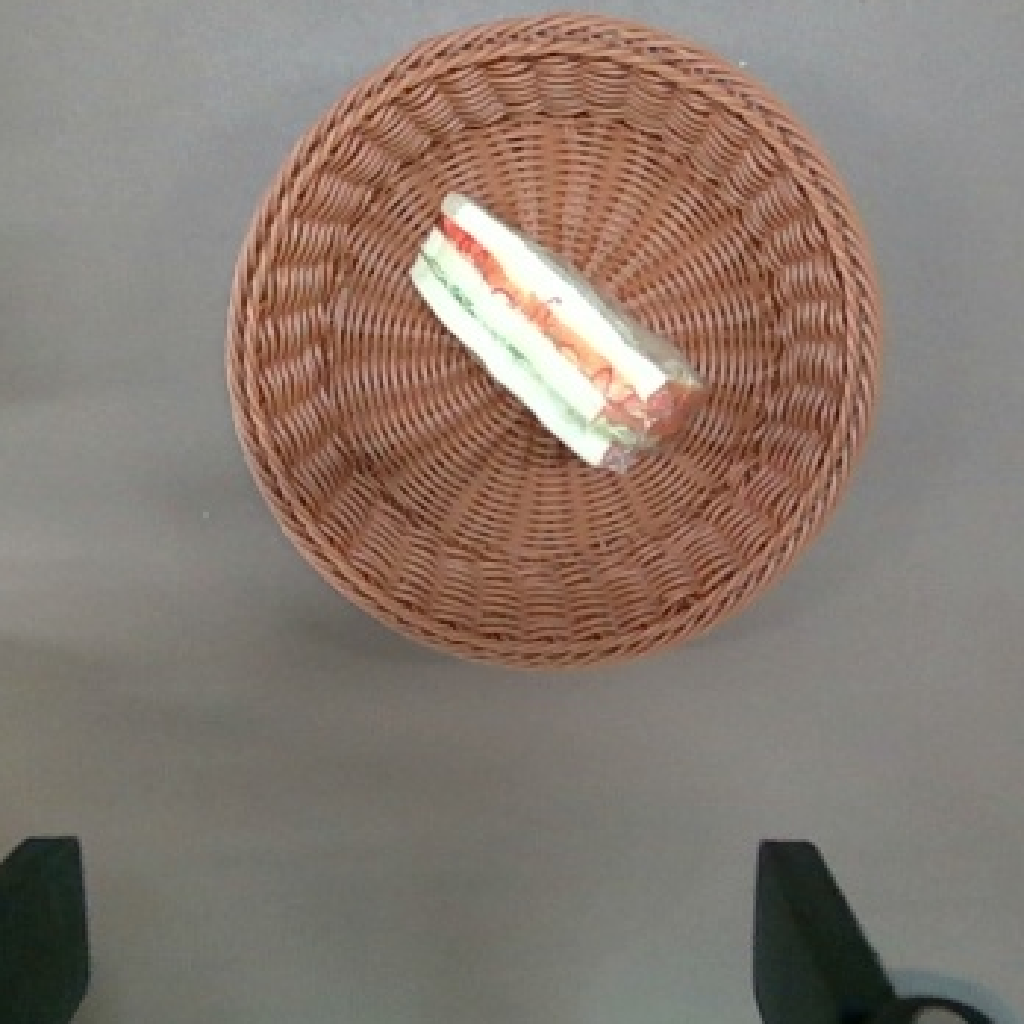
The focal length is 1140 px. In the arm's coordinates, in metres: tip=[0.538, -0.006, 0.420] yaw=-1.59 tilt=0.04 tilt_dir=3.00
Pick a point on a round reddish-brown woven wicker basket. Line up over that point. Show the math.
Round reddish-brown woven wicker basket: at (607, 136)
Going straight down, the gripper lands at: (489, 425)
Error right in the picture: about 0.057 m
Error up in the picture: about 0.136 m
Picture right, in the arm's axes = (cos(yaw), sin(yaw)) = (cos(-1.59), sin(-1.59)) = (-0.019, -1.000)
Picture up, in the arm's axes = (-sin(yaw), cos(yaw)) = (1.000, -0.019)
Move = error right * picture right + error up * picture up = 0.057 * (-0.019, -1.000) + 0.136 * (1.000, -0.019) = (0.135, -0.060) m
Goal = tip + move = (0.538, -0.006) + (0.135, -0.060) = (0.673, -0.066) m
Length of the move = sqrt(0.135^2 + (-0.060)^2) = 0.148 m
Already lined up (within 0.02 m)? 0.148 >= 0.02, so no
